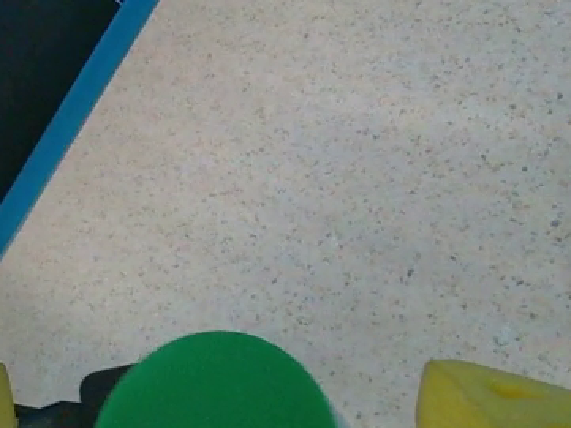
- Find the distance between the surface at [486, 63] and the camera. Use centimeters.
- That's 43 centimeters.
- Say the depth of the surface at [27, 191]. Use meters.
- It's roughly 0.64 meters from the lens.
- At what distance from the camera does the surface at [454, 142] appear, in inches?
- Somewhere near 16 inches.
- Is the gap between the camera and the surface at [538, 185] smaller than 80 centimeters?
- yes
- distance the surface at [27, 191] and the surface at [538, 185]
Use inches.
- My estimate is 20 inches.
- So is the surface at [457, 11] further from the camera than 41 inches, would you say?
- no
